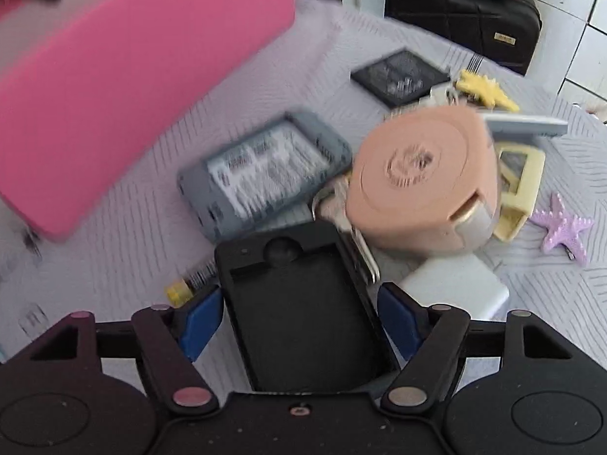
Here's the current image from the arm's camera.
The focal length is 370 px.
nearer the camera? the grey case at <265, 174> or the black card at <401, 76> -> Should be the grey case.
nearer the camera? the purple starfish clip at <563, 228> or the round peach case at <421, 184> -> Should be the round peach case.
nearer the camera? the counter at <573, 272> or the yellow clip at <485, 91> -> Should be the counter.
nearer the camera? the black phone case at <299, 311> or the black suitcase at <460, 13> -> Should be the black phone case.
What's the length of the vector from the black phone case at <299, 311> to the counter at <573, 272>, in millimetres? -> Roughly 164 millimetres.
